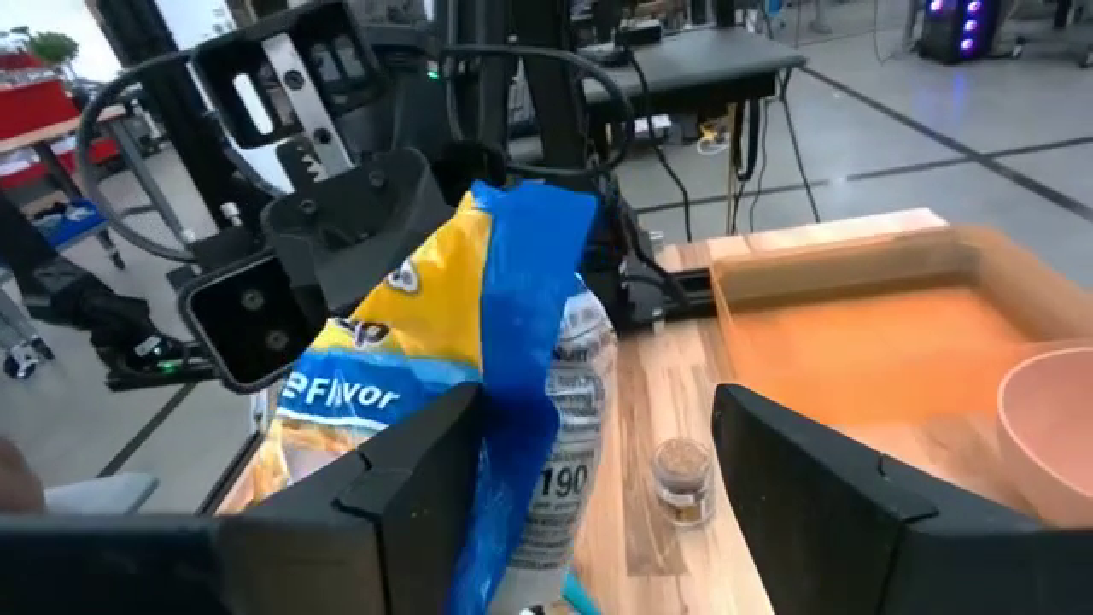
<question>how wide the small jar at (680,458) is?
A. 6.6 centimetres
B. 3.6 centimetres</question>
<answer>B.</answer>
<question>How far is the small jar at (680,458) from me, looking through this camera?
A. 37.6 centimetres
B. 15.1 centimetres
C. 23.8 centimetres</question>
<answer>A.</answer>
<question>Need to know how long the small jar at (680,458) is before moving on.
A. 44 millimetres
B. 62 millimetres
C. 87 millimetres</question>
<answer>B.</answer>
